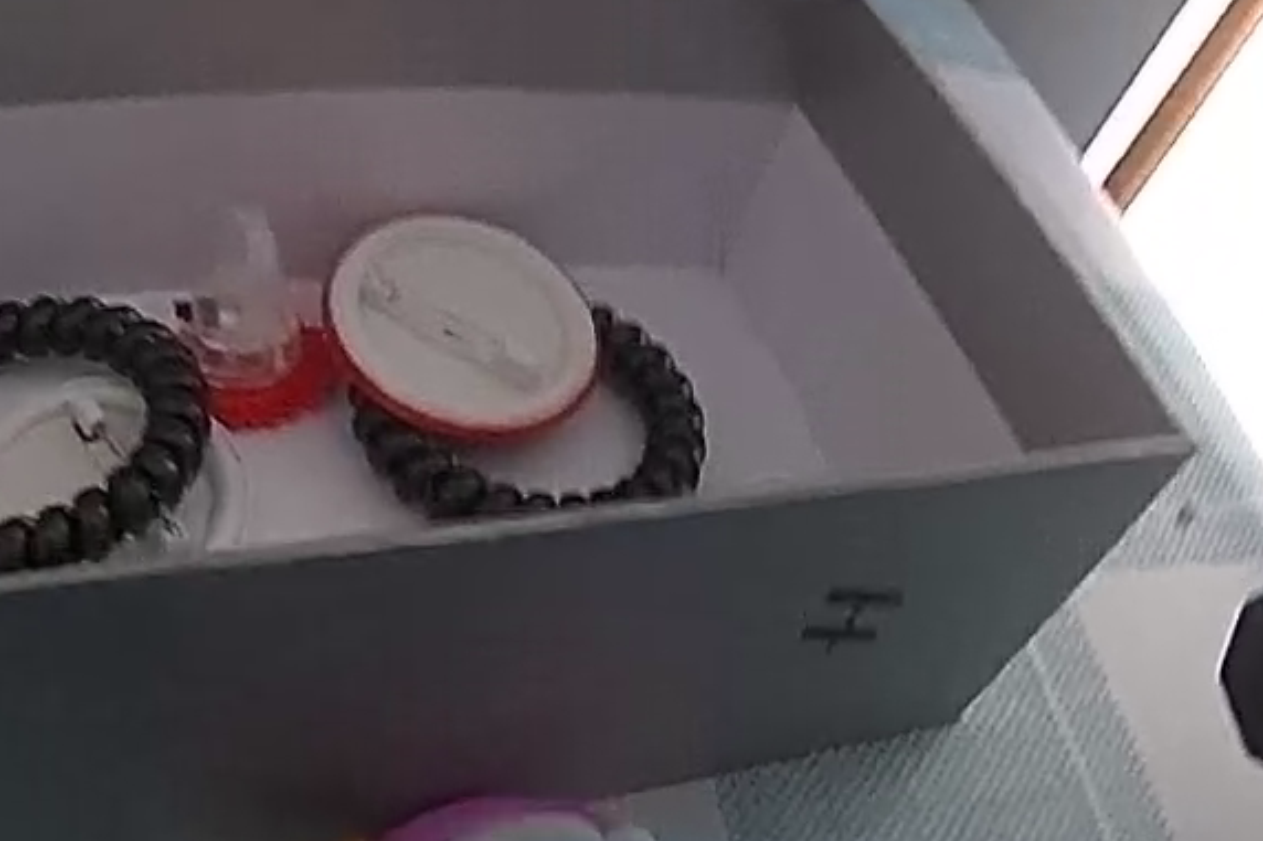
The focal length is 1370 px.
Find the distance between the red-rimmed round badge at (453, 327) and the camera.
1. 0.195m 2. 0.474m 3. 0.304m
1. 0.195m
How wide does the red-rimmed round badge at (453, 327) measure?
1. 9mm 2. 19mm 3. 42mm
3. 42mm
